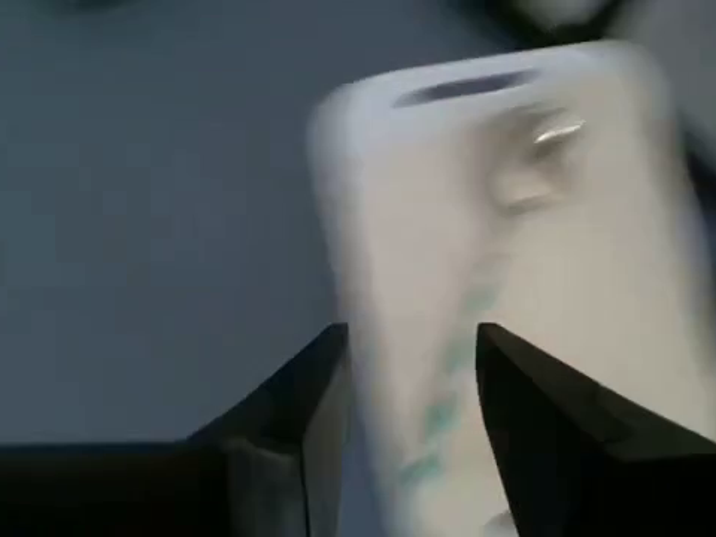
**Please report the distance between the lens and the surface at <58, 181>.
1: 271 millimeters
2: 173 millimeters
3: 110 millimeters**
1

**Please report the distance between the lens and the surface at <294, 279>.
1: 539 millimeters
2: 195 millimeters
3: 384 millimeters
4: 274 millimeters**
4

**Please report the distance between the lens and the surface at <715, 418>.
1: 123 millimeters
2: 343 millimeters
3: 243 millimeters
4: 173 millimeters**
3

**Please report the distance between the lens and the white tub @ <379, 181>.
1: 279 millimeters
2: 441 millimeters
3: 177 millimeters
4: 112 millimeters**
1

